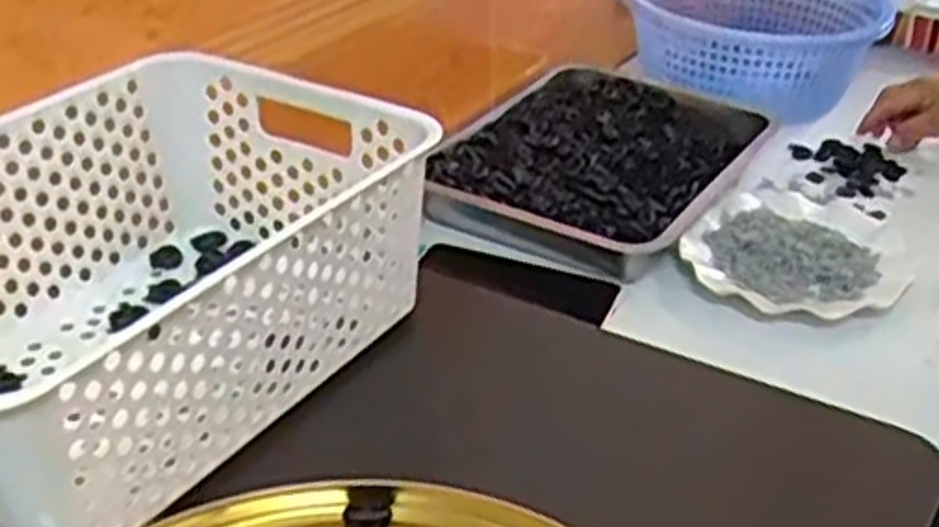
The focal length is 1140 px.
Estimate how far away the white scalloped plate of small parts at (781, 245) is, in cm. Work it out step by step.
Opposite edges: (684, 234), (909, 286)
Physical span ≈ 18.4 cm
Apparent span = √((909 - 684)² + (286 - 234)²) = 231 px
Distance = focal length · physical span / apparent span = 1140 · 18.4 / 231 = 90.8 cm
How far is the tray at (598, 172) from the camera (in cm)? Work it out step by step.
Opposite edges: (425, 213), (772, 127)
Physical span ≈ 31.6 cm
Apparent span = √((772 - 425)² + (213 - 127)²) = 357 px
Distance = focal length · physical span / apparent span = 1140 · 31.6 / 357 = 100.9 cm
